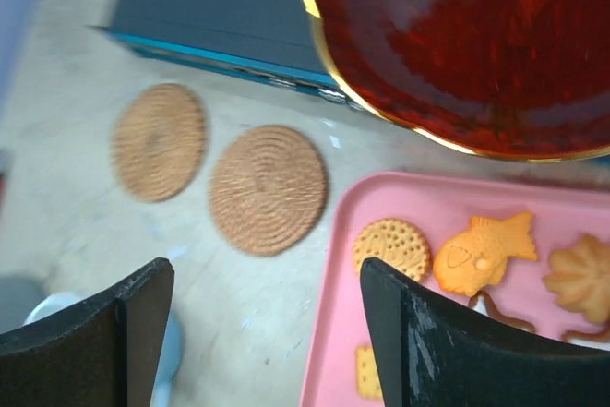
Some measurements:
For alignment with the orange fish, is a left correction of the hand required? No.
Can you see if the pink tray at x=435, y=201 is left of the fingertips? No.
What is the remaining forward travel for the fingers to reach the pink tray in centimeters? 9.2
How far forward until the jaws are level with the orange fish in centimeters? 4.7
